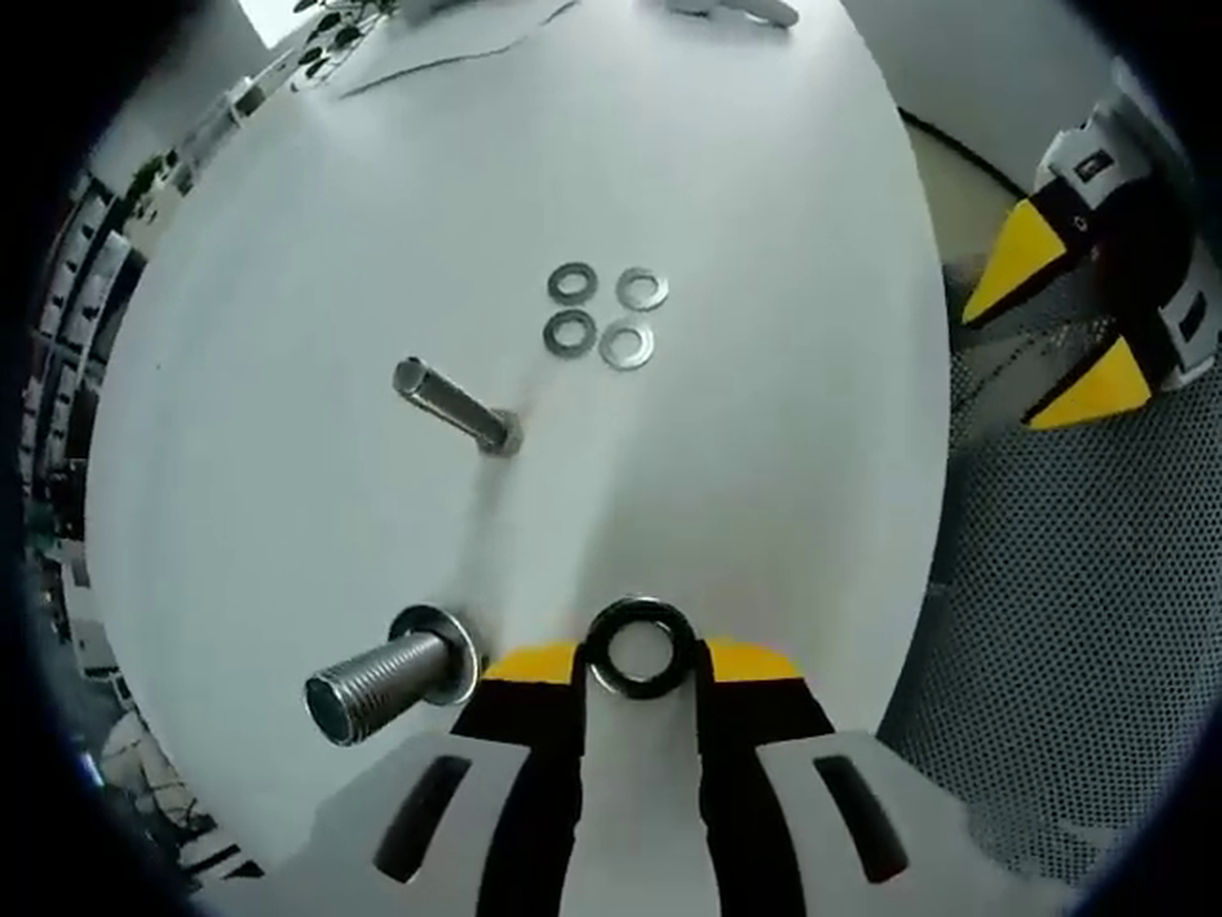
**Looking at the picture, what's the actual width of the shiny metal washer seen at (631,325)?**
~2cm

